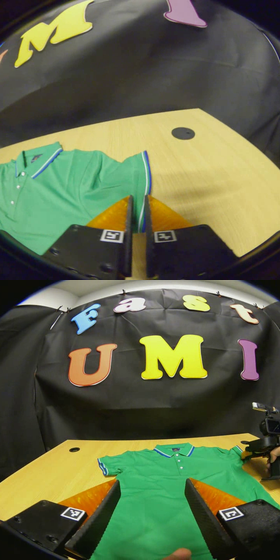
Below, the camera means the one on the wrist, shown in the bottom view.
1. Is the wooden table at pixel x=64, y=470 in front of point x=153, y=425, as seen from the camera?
yep
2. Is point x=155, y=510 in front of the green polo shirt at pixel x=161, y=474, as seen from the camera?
yep
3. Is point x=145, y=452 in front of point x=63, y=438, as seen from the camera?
yep
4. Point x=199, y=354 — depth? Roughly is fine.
0.50 m
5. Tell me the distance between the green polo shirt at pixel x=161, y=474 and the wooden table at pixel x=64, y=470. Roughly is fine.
0.34 m
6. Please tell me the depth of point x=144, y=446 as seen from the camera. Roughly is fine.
0.54 m
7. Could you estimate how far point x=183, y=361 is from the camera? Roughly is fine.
0.53 m
